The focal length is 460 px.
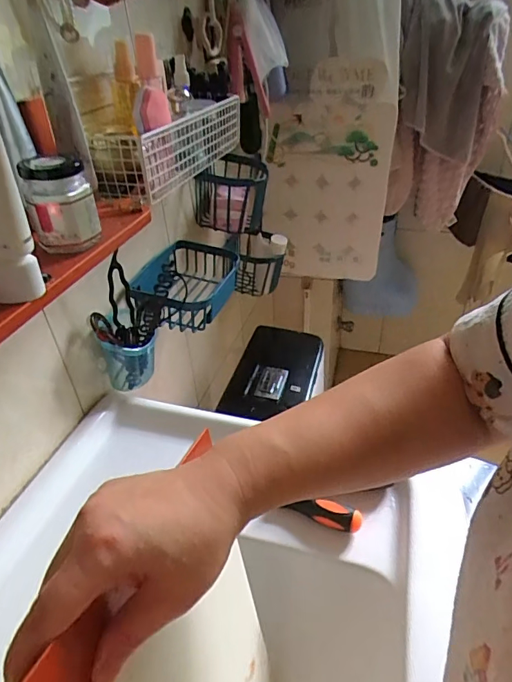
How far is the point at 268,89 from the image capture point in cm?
88.1

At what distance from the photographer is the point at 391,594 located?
17.06 inches

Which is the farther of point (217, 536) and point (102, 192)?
point (102, 192)

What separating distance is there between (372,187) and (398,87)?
0.211m

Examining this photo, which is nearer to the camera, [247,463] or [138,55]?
[247,463]

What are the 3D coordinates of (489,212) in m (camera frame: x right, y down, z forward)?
(0.594, -0.327, 1.157)

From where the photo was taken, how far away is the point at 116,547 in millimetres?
216

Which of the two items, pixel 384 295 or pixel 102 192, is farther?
pixel 384 295

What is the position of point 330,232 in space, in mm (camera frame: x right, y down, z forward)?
(188, -274, 1149)

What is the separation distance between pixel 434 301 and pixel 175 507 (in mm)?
1638

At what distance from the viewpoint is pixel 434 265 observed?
1.585m

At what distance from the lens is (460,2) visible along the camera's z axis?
89.8 centimetres

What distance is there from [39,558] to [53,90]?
462mm

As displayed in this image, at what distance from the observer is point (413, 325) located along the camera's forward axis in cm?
177.0

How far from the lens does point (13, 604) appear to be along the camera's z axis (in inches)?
17.15

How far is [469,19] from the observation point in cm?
91.5

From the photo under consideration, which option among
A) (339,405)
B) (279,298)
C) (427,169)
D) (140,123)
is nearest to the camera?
(339,405)

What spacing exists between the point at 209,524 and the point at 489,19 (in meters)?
1.095

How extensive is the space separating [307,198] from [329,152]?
0.394 ft

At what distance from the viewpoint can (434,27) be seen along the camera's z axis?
89.6cm

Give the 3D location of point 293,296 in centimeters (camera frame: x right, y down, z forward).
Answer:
(12.4, -14.8, 149.9)

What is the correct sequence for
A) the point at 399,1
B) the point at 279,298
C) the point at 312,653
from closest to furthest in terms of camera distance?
the point at 312,653 → the point at 399,1 → the point at 279,298

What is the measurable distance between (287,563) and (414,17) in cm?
99.3
